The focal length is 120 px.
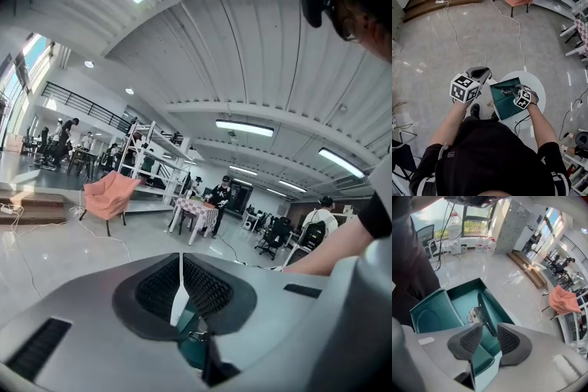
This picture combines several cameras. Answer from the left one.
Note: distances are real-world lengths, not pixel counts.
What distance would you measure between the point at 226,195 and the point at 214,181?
241.7 cm

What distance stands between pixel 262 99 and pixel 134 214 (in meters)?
3.41

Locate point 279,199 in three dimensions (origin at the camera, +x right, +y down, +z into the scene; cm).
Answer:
(381.8, 16.0, 473.3)

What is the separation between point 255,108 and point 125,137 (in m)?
2.74

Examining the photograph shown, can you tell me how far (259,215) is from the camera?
5.04 m

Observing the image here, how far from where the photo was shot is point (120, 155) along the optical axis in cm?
225.4

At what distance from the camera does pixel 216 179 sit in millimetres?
5060

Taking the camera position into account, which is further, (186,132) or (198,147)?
(198,147)

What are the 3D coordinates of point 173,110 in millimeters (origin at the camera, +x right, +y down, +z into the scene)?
(-484, -2093, 2373)

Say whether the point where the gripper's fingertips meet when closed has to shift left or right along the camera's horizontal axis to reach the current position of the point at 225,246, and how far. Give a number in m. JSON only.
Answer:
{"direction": "right", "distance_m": 0.725}

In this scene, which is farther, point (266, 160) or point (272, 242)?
point (266, 160)

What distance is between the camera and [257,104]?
167.3cm

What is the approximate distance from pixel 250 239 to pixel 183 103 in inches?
182.07

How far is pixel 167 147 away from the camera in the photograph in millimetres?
2875

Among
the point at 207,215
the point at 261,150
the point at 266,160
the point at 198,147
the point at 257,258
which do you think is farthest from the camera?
the point at 198,147

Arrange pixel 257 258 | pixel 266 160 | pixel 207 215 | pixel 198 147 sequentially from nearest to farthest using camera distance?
pixel 207 215
pixel 257 258
pixel 266 160
pixel 198 147

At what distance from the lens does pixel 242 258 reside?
7.522ft

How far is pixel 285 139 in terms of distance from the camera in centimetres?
228.7

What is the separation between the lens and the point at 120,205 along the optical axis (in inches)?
57.72

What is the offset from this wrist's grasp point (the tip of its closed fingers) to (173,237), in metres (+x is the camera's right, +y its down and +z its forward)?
(-0.426, 0.765, 2.032)

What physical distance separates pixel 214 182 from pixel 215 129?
2.42 metres

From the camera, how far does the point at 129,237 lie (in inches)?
61.63

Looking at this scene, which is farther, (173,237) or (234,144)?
(234,144)

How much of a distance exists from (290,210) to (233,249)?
12.953 ft

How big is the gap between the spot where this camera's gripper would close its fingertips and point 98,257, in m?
1.50

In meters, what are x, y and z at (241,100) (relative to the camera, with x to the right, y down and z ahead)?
(0.882, -1.745, 1.724)

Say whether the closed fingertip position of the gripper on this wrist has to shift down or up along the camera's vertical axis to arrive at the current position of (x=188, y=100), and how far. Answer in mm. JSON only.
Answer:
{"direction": "up", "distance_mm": 2201}
